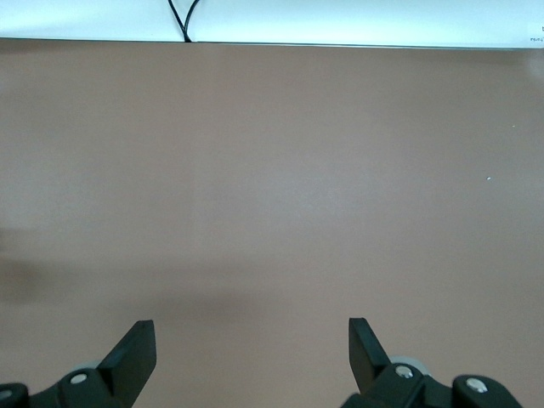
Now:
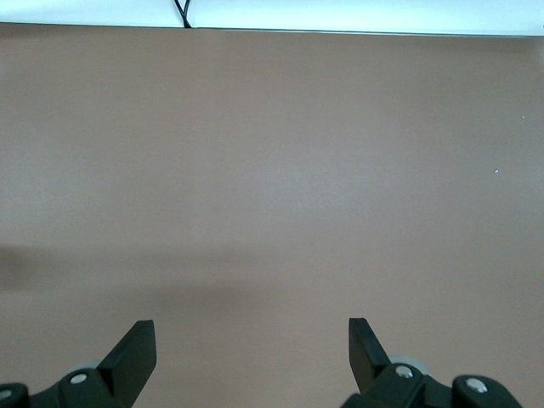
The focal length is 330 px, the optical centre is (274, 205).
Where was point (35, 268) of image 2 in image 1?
[39, 276]
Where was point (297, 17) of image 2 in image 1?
[293, 31]
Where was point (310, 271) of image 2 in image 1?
[308, 277]
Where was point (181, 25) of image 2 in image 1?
[181, 40]
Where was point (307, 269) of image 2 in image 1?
[305, 275]
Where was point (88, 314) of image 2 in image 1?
[91, 322]
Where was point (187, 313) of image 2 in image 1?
[188, 319]
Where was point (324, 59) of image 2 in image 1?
[320, 71]
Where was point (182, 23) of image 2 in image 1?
[182, 37]
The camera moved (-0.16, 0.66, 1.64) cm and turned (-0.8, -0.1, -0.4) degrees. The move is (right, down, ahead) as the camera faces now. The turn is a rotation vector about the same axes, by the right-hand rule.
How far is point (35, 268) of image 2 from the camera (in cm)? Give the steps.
In image 1: (39, 276)
Lens distortion: small
Corrected for the turn = (39, 276) rotated by (0.8, 0.1, 0.4) degrees = (40, 269)
Disparity in x = 40 - 35 = 5 px, too small to triangulate
Depth: about 60.5 cm
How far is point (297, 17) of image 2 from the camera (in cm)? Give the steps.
In image 1: (293, 31)
Lens distortion: small
Corrected for the turn = (293, 31) rotated by (0.8, 0.1, 0.4) degrees = (295, 25)
Disparity in y = 25 - 17 = 8 px, too small to triangulate
Depth: about 60.5 cm
